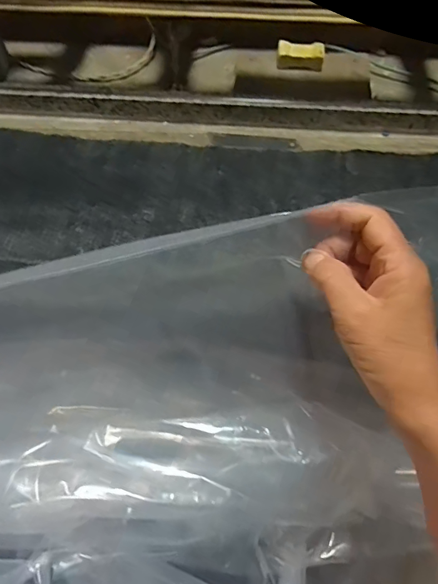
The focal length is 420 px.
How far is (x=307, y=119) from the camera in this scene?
443mm

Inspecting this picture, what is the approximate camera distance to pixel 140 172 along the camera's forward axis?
1.413ft

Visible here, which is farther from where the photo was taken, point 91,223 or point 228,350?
point 228,350

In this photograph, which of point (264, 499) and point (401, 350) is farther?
point (264, 499)

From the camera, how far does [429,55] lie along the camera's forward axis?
48.9cm

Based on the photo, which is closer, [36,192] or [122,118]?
[36,192]

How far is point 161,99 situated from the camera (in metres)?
0.442

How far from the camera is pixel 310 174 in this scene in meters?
0.417

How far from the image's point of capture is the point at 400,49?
49.1 cm

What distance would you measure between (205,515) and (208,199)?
29.0 centimetres

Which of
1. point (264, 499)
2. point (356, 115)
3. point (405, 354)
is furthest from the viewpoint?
point (356, 115)

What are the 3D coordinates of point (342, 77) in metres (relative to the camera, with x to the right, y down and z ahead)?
(0.134, -0.232, 0.456)

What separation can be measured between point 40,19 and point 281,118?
1.156 feet

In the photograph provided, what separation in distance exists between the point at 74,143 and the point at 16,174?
68 mm

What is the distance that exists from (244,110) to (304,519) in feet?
1.344

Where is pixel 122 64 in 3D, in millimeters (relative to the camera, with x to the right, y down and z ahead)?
(-115, -271, 502)

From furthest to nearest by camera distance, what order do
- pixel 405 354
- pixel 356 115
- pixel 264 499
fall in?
1. pixel 356 115
2. pixel 264 499
3. pixel 405 354

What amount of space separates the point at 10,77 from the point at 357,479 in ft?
1.928

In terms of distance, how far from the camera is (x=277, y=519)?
392mm

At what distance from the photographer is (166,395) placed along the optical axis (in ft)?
1.590

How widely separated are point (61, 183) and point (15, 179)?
0.048 m

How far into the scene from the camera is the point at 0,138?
1.480 ft

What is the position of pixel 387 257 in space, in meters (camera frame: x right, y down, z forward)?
(0.107, -0.022, 0.267)
